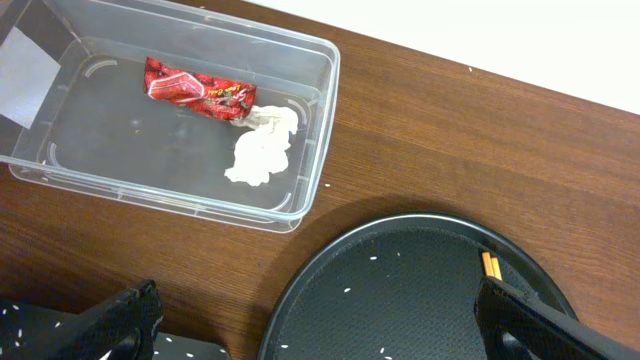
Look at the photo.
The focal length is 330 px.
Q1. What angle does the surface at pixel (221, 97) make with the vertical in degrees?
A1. 86

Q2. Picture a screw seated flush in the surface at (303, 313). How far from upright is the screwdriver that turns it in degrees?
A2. 1

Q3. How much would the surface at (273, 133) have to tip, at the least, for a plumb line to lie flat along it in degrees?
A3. 77

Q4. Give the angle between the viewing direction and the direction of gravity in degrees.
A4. 19

